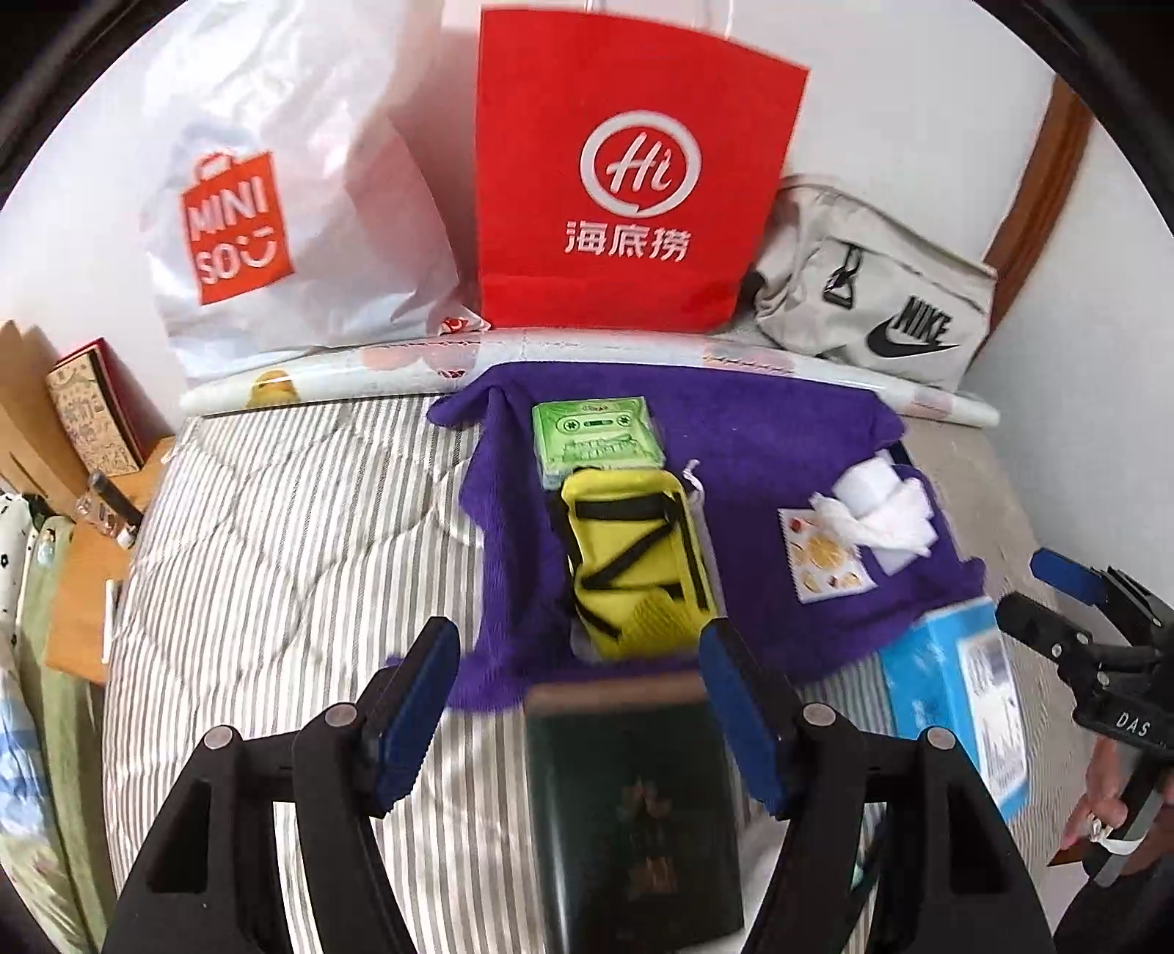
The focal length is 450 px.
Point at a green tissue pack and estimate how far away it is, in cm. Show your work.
Location: (597, 437)
Edge pixels: (534, 449), (653, 425)
Span in the image = sqrt((653 - 534)**2 + (449 - 425)**2) = 121 px
Physical span ~ 7.5 cm
Distance from the camera = focal length * physical span / span in the image = 450 * 7.5 / 121 = 27.9 cm
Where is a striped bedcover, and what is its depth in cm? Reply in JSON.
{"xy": [293, 514], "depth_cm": 24.8}
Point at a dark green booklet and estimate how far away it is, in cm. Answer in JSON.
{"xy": [635, 814], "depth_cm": 13.6}
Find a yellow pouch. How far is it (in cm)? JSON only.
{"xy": [635, 566], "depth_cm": 22.3}
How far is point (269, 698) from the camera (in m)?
0.188
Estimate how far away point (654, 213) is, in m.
0.276
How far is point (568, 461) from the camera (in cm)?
25.3
